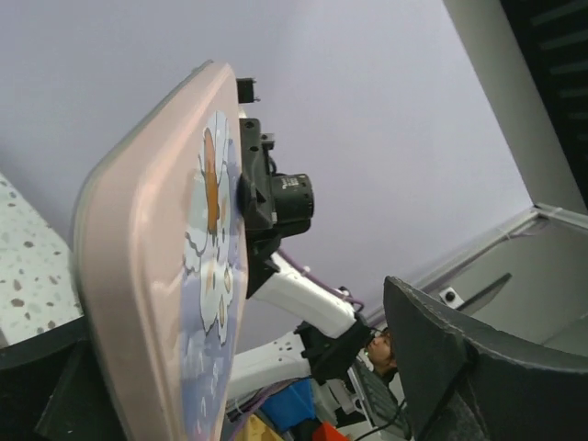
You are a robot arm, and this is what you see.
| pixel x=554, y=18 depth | 7 ft. |
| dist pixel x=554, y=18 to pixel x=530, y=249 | 5 ft. |
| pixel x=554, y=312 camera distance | 10 ft. |
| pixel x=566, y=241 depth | 9 ft. |
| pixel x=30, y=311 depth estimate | 2 ft. |
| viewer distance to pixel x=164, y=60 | 2 ft. |
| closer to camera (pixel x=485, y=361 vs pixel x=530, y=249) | Pixel x=485, y=361. |
